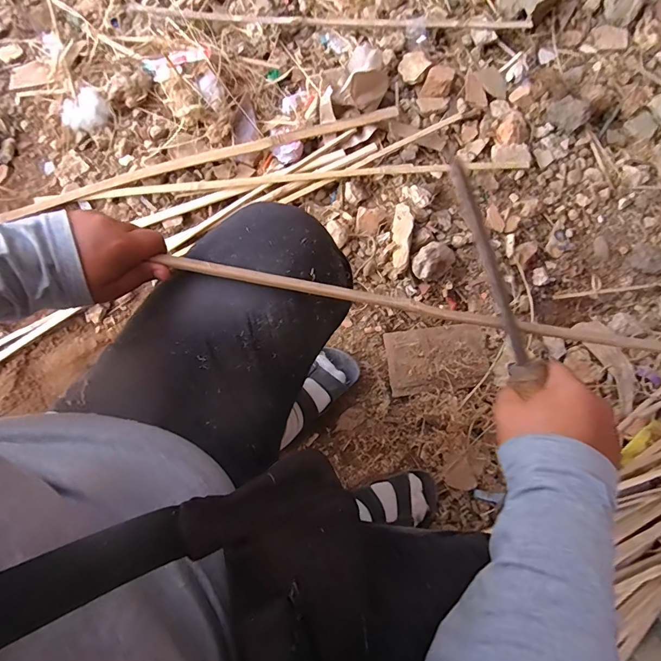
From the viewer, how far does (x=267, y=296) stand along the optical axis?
0.40 meters

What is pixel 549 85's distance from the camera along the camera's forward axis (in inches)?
34.19

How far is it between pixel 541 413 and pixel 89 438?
0.36 metres

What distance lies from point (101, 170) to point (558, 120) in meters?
0.98

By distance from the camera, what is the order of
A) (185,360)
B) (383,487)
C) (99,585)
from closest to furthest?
(99,585) < (185,360) < (383,487)

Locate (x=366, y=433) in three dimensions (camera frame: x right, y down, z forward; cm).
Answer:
(6.8, 19.6, 75.1)

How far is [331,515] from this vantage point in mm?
313

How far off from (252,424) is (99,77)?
88.2cm

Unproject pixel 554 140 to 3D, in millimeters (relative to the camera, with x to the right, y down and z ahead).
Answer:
(492, -417, 863)

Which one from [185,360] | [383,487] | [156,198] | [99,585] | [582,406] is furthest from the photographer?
[156,198]

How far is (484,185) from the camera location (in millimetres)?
856

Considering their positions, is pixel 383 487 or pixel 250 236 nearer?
pixel 250 236

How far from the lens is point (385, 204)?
0.83 meters

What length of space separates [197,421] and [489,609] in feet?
0.94

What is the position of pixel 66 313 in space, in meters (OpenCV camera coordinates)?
(-0.512, -0.032, 0.763)

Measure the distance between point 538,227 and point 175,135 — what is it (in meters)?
0.80

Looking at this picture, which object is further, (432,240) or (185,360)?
(432,240)

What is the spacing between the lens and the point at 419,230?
2.663ft

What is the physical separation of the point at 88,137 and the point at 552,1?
1099 millimetres

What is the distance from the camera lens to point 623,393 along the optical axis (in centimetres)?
73.0

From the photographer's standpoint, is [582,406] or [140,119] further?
[140,119]

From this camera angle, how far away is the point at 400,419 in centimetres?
76.1

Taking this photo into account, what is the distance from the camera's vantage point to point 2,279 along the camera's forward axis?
324 millimetres
